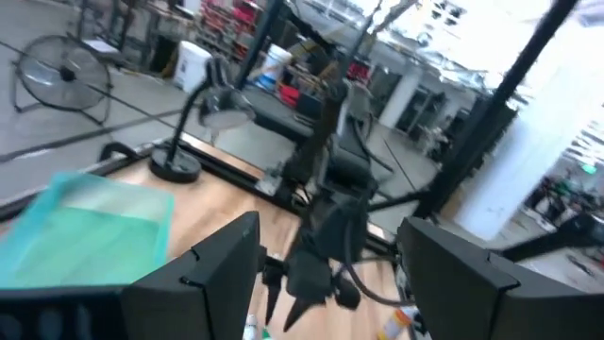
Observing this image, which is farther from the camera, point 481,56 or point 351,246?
point 481,56

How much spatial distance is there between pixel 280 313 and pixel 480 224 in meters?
3.89

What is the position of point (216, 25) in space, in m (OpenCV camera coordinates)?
(-1.060, -1.795, 3.663)

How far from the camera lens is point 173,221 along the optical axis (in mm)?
626

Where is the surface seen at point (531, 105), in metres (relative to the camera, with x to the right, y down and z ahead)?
(2.542, -0.769, 3.383)

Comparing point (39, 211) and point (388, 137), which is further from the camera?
point (388, 137)

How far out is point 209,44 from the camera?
12.300ft

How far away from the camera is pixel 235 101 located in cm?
64.4

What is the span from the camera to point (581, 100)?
3155 millimetres

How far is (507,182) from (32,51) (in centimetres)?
464.8

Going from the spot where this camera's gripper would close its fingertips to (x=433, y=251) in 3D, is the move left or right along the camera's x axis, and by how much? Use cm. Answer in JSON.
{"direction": "right", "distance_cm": 2.5}

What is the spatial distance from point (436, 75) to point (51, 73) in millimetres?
4101

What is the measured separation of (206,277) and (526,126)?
4226 millimetres

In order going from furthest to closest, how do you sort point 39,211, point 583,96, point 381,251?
point 583,96 → point 381,251 → point 39,211

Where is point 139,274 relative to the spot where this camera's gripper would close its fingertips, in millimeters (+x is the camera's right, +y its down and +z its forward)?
(-273, 140, 372)

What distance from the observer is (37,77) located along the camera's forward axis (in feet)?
7.20

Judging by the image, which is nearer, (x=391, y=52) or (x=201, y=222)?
(x=201, y=222)

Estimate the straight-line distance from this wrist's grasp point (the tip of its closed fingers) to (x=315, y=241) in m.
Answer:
0.24

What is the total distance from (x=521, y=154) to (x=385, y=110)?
69.64 inches

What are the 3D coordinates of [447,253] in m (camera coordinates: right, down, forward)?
(0.036, 0.020, 0.076)

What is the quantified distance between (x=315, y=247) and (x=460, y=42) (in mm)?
4394

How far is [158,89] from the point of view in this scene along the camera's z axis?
362.3 centimetres

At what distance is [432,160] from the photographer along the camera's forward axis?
14.312 feet

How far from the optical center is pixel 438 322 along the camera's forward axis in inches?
3.18

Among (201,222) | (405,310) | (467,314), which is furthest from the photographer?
(201,222)

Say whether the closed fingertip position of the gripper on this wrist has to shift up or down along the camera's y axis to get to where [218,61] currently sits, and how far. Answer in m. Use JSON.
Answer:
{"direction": "up", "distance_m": 0.276}

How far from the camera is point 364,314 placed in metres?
0.61
